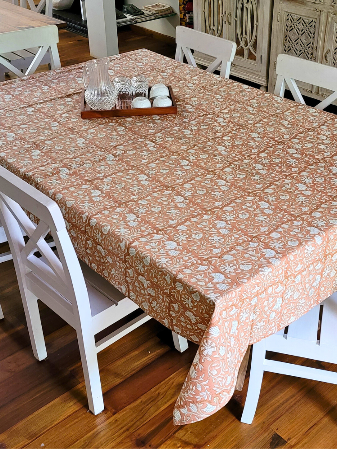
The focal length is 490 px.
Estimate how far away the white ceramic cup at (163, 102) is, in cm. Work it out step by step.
Edges: (152, 102), (172, 102)
Real size ≈ 7.4 cm
Size in pixels = 172 - 152 = 20 px
Depth = focal length · real size / size in pixels = 490 · 7.4 / 20 = 181.3 cm
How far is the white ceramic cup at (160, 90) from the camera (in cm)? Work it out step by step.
Edges: (149, 93), (169, 93)
Real size ≈ 7.8 cm
Size in pixels = 169 - 149 = 20 px
Depth = focal length · real size / size in pixels = 490 · 7.8 / 20 = 191.1 cm
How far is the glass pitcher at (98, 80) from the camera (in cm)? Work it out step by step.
Edges: (95, 59), (102, 110)
Real size ≈ 18.7 cm
Size in pixels = √((102 - 95)² + (110 - 59)²) = 51 px
Depth = focal length · real size / size in pixels = 490 · 18.7 / 51 = 179.7 cm
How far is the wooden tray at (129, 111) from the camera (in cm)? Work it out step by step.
Edges: (80, 105), (175, 100)
Real size ≈ 35.0 cm
Size in pixels = √((175 - 80)² + (105 - 100)²) = 95 px
Depth = focal length · real size / size in pixels = 490 · 35.0 / 95 = 180.5 cm
